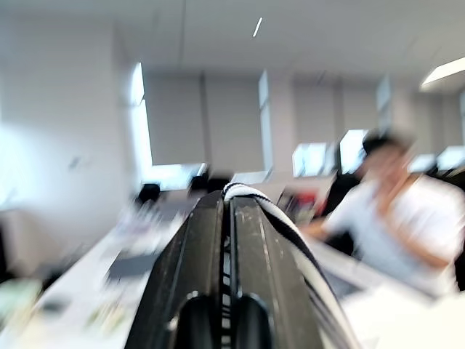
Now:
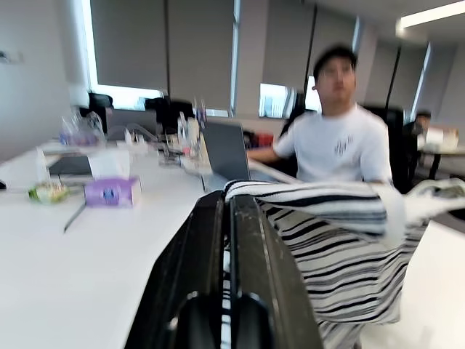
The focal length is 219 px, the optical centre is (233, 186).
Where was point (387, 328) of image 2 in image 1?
out of view
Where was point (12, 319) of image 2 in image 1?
out of view
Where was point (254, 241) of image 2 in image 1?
on the gripper
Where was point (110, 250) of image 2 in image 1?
out of view
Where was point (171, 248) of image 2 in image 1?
on the gripper
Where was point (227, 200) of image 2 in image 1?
on the gripper
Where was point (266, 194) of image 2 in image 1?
moved
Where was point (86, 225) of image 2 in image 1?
out of view
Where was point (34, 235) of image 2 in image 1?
out of view
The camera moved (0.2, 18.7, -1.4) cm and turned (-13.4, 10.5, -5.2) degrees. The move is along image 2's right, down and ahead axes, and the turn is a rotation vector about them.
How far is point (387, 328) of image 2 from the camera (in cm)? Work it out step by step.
Same point in image 1: out of view, so can't triangulate
Estimated depth ≈ 32.5 cm
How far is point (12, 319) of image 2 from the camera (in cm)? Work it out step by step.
Same point in image 1: out of view, so can't triangulate
Estimated depth ≈ 28.2 cm
